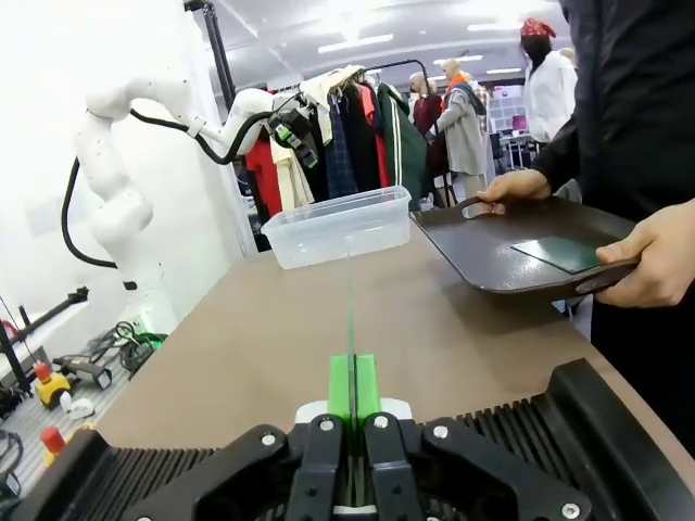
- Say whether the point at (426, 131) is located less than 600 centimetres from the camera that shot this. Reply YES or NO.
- YES.
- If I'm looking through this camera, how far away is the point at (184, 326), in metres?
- It's roughly 0.66 metres from the lens.
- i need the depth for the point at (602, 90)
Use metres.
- 0.40 metres, roughly.
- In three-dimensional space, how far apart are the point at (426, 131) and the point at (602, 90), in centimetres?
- roughly 291 centimetres
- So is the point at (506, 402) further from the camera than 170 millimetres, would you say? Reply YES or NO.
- YES.
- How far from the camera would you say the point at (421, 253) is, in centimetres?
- Close to 76 centimetres.
